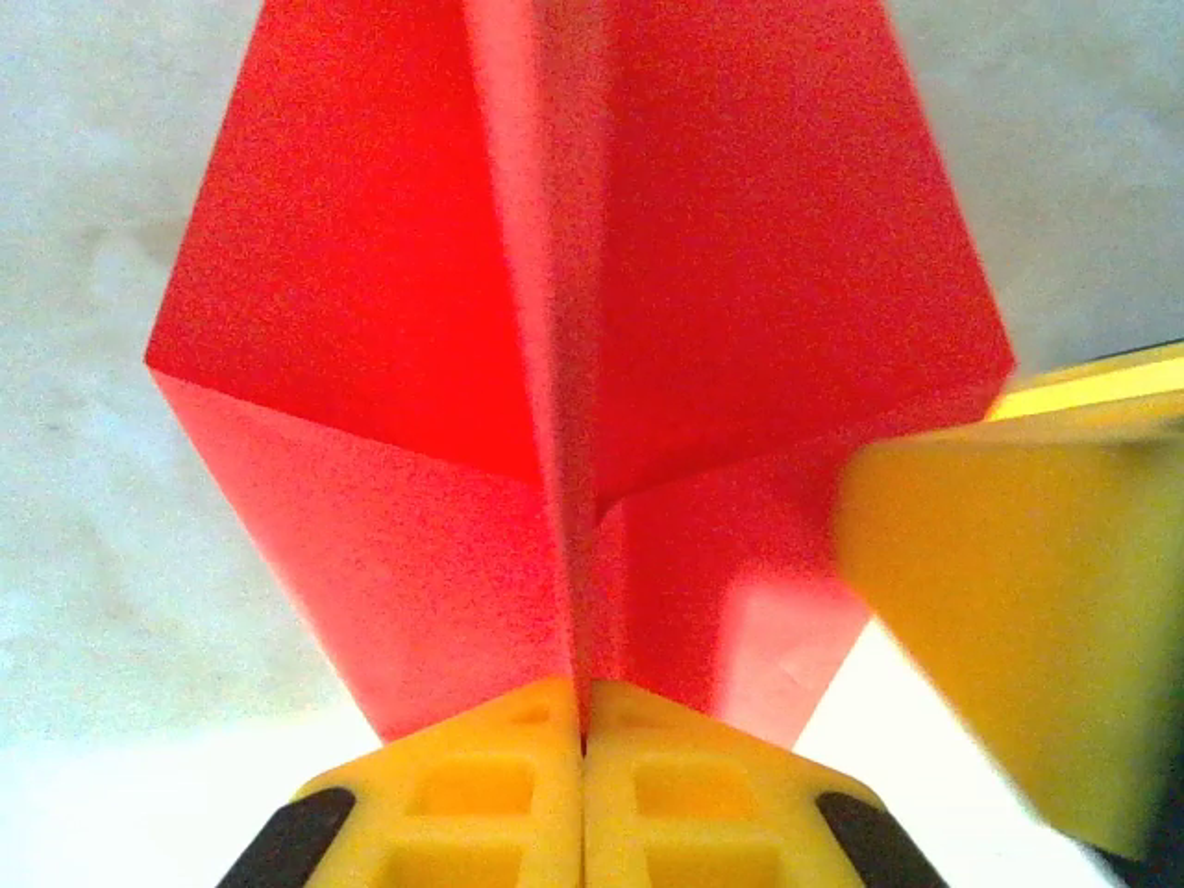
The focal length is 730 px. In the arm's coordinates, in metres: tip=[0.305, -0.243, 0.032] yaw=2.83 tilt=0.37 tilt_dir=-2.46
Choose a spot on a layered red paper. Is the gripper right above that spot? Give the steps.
Layered red paper: at (552, 295)
Spot straight below the gripper: (560, 655)
Offset right in the picture: about -0.005 m
Offset up in the picture: about 0.053 m
Picture right, in the arm's axes = (cos(yaw), sin(yaw)) = (cos(2.83), sin(2.83)) = (-0.952, 0.307)
Picture up, in the arm's axes = (-sin(yaw), cos(yaw)) = (-0.307, -0.952)
Move = offset right * picture right + offset up * picture up = -0.005 * (-0.952, 0.307) + 0.053 * (-0.307, -0.952) = (-0.012, -0.052) m
New position = tip + move = (0.305, -0.243) + (-0.012, -0.052) = (0.293, -0.295) m
Distance to move = sqrt((-0.012)^2 + (-0.052)^2) = 0.053 m
Lined up (within 0.02 m)? 0.053 >= 0.02, so no
